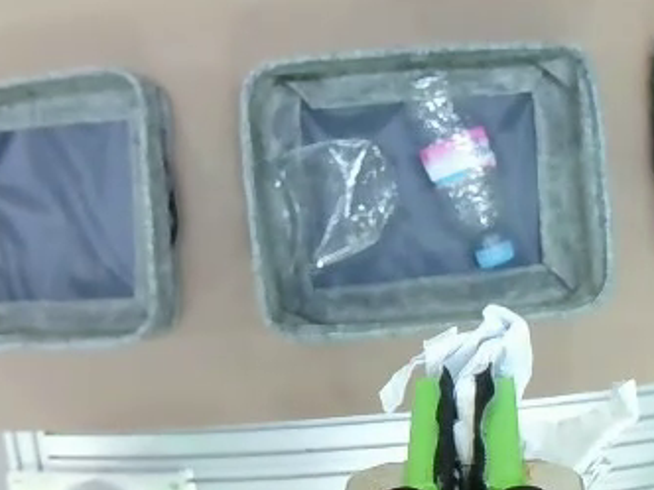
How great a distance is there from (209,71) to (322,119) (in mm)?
114

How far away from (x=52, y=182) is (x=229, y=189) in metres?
0.173

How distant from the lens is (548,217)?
23.92 inches

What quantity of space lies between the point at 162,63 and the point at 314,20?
5.69 inches

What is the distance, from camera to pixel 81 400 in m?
0.655

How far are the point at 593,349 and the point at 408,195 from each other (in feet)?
0.732

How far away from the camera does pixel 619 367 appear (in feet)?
2.035

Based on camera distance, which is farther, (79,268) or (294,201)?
(79,268)

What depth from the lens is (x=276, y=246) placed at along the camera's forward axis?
579mm

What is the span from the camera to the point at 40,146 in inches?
25.10

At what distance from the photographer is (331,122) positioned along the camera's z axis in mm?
618

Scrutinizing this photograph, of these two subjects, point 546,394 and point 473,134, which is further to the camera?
point 546,394

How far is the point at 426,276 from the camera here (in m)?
0.623

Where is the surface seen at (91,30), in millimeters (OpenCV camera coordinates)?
(-228, -201, 636)

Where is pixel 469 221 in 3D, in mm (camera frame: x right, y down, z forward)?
(119, -20, 587)

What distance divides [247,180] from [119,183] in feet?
0.510

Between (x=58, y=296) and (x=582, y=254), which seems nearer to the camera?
(x=582, y=254)

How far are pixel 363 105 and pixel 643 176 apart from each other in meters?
0.265

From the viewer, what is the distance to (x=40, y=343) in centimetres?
57.1

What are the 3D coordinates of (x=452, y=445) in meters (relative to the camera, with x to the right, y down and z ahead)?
(0.023, 0.039, 0.133)

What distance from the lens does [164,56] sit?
633 mm
